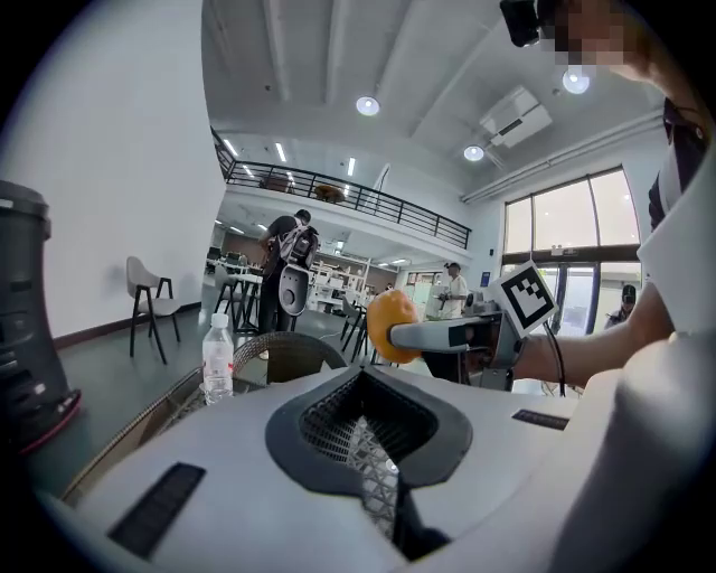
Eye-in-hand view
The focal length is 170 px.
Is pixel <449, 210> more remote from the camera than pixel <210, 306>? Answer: yes
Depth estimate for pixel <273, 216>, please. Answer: 4.59 metres
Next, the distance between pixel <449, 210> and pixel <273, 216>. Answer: 5.40 metres
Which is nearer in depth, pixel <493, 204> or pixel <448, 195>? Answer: pixel <493, 204>
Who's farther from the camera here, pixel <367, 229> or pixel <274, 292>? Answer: pixel <367, 229>
